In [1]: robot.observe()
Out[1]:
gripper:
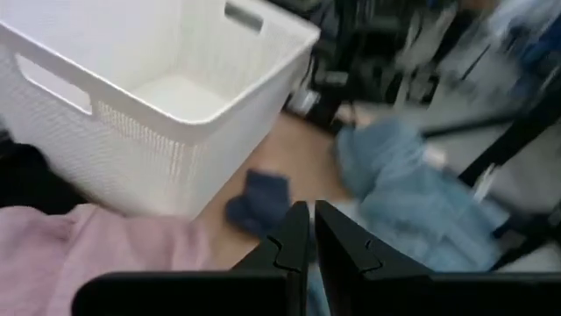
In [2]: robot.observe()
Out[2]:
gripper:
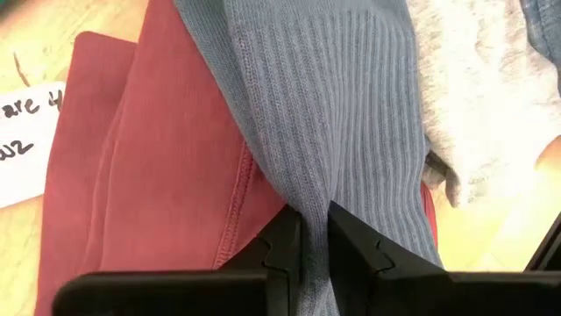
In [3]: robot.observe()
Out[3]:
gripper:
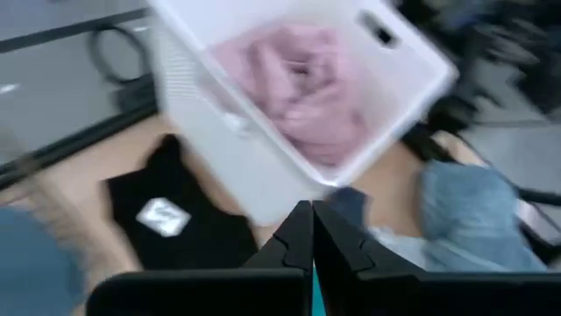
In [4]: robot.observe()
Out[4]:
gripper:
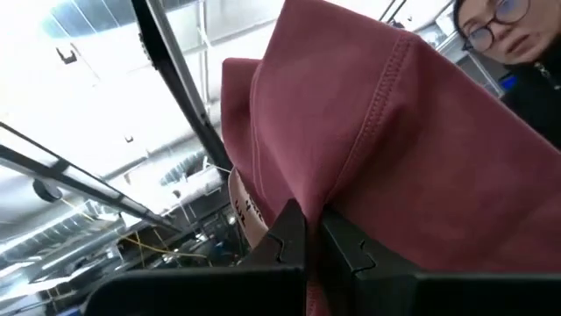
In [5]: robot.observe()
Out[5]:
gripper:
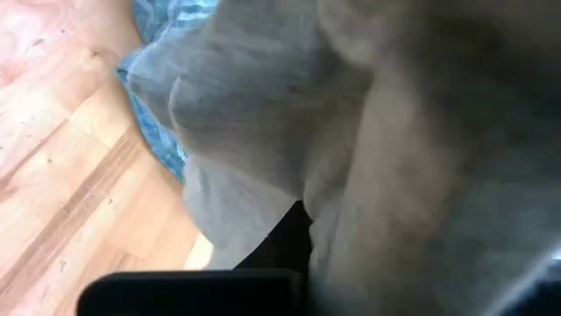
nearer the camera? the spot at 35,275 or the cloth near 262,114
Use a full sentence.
Measured from the camera, the closer of the spot at 35,275 and the cloth near 262,114 is the cloth near 262,114.
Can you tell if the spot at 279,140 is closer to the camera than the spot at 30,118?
Yep
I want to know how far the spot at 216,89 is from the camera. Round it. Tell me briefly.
The depth of the spot at 216,89 is 10 centimeters.
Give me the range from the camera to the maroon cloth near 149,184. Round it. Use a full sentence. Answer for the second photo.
Measured from the camera, the maroon cloth near 149,184 is 10 centimeters away.
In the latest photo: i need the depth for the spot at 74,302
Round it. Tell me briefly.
The depth at the spot at 74,302 is 24 centimeters.
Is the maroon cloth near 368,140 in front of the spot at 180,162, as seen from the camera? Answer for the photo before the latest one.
Yep
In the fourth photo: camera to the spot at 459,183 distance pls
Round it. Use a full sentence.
The distance between the lens and the spot at 459,183 is 11 centimeters.
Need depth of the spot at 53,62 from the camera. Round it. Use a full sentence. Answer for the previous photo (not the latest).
The camera is separated from the spot at 53,62 by 174 centimeters.
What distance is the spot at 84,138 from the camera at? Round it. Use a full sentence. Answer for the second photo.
The spot at 84,138 appears at a camera distance of 10 centimeters.
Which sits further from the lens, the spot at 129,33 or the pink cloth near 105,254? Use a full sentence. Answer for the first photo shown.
Between the pink cloth near 105,254 and the spot at 129,33, the more distant from the lens is the spot at 129,33.
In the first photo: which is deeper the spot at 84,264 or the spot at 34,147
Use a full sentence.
Depth comparison of the spot at 84,264 and the spot at 34,147: the farther is the spot at 34,147.
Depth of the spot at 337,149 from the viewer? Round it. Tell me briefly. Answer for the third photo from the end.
The spot at 337,149 is at a depth of 47 centimeters.
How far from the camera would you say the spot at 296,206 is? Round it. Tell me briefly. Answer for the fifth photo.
The depth of the spot at 296,206 is 10 centimeters.
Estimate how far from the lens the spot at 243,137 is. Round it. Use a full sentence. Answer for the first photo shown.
As far as I can tell, the spot at 243,137 is 38 centimeters from the camera.
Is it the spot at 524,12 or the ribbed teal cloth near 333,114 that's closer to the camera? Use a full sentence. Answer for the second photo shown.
Looking at the spot at 524,12 and the ribbed teal cloth near 333,114, the camera sits closer to the ribbed teal cloth near 333,114.
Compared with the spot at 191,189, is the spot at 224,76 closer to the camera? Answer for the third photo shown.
Yep
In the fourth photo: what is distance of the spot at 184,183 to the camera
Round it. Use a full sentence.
The z-distance from the camera to the spot at 184,183 is 414 centimeters.
